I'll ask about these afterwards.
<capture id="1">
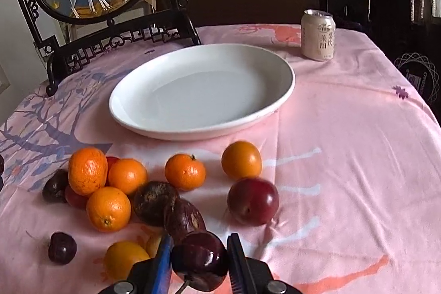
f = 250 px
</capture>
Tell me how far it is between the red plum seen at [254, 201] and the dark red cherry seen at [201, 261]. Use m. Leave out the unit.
0.087
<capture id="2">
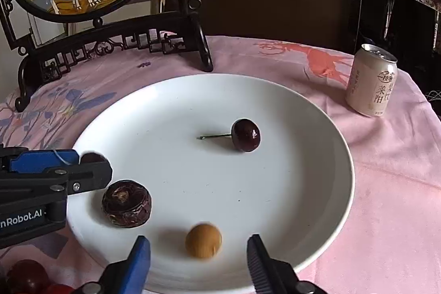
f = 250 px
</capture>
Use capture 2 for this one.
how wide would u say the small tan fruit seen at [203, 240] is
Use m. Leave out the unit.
0.025
